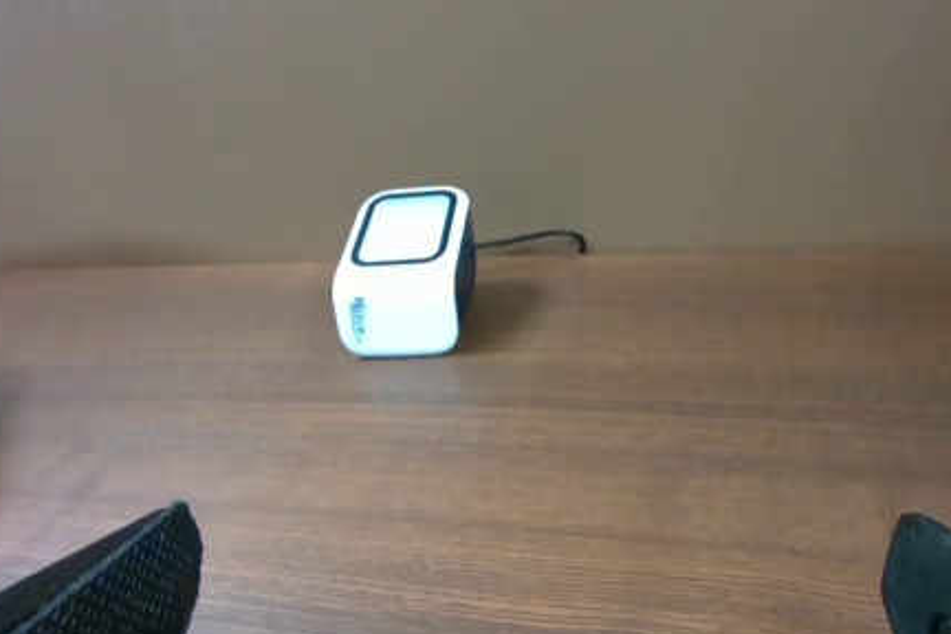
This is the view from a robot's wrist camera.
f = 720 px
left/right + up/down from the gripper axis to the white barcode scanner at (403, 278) Left: 9.9 cm, down: 13.2 cm
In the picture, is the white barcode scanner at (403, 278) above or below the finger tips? Above
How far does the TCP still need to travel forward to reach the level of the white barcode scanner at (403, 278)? Around 38.2 cm
